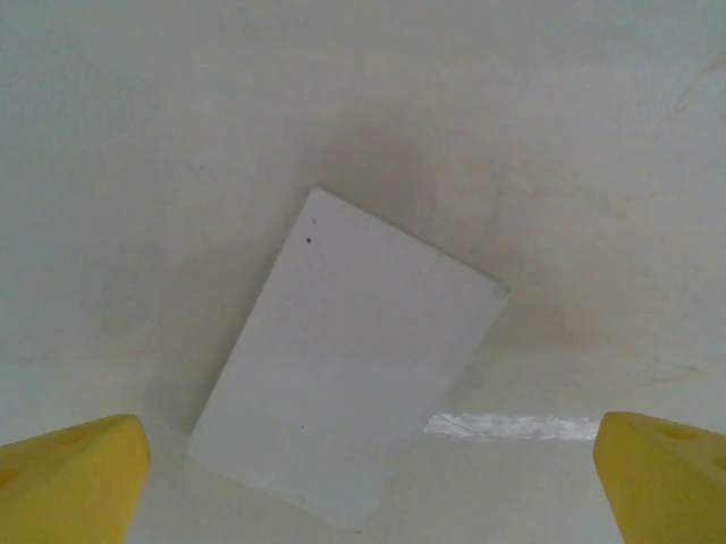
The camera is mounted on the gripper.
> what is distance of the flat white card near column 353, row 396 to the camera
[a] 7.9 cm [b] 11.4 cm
b
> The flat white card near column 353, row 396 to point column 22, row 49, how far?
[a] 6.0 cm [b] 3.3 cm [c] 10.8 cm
c
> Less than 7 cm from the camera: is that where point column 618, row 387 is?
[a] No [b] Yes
a
